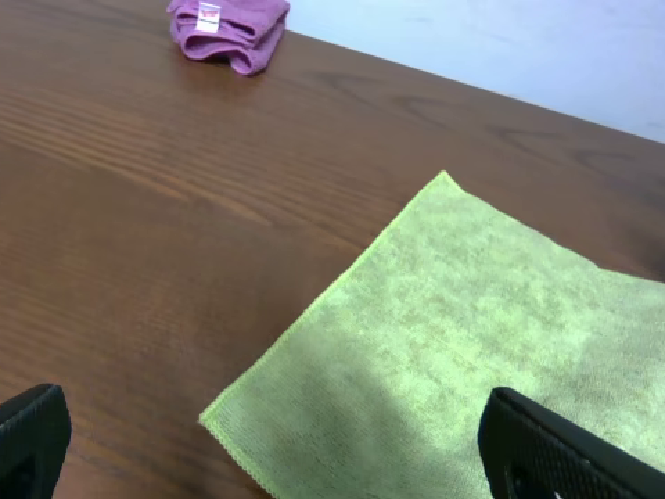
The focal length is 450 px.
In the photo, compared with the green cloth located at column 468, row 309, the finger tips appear lower.
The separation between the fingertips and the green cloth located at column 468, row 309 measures 24.6 centimeters.
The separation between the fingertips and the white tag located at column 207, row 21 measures 42.1 centimeters.
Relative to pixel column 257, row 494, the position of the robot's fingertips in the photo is higher.
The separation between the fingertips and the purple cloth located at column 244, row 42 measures 41.0 centimeters.
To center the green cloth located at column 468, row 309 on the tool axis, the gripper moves 13.4 centimeters to the right and 9.6 centimeters down.
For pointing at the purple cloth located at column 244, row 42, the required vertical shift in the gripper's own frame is up.
